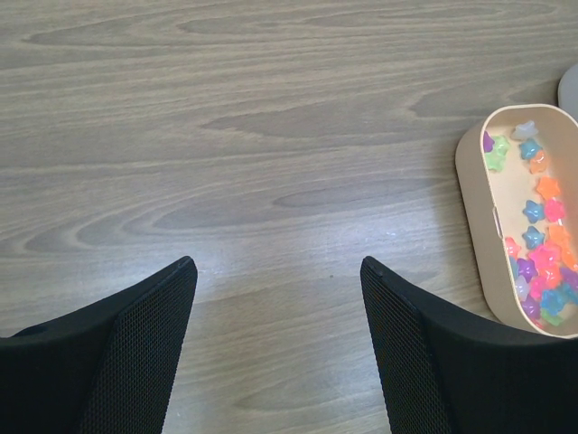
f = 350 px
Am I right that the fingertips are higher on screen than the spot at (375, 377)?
yes
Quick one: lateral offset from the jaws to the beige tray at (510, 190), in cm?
20.7 to the right
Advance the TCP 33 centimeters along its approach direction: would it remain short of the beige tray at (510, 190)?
no
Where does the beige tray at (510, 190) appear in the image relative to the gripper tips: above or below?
above
